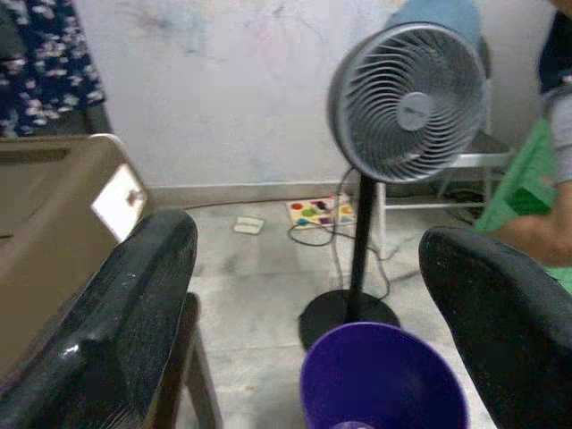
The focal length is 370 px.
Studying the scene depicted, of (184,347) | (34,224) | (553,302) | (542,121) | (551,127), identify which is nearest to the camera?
(553,302)

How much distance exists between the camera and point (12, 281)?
0.234 m

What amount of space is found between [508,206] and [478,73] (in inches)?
26.25

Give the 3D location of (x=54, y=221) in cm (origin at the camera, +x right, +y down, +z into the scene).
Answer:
(-18.4, 0.6, 28.5)

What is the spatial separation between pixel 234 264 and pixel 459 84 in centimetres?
90.0

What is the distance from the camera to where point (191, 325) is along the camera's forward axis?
55.9 centimetres

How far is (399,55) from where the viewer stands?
1.852 ft

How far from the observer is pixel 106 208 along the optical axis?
1.169 ft

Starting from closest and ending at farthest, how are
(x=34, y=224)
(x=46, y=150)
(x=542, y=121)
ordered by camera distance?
(x=34, y=224) < (x=46, y=150) < (x=542, y=121)

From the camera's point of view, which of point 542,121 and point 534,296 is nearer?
point 534,296

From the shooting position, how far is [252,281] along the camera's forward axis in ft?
3.922

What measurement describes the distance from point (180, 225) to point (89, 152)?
351mm

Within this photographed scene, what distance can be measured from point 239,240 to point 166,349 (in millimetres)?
1294

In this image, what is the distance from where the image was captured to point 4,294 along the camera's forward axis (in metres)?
0.227

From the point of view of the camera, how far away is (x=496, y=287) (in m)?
0.071

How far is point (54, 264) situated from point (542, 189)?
46.01 inches

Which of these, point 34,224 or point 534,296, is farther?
point 34,224

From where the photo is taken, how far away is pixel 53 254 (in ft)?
0.893

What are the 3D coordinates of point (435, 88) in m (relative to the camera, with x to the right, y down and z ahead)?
(0.239, -0.203, 0.592)

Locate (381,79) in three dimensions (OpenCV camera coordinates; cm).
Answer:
(14.5, -21.2, 57.3)

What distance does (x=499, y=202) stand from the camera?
1140 millimetres

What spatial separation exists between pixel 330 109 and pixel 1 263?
0.499 m

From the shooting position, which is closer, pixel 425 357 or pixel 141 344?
pixel 141 344
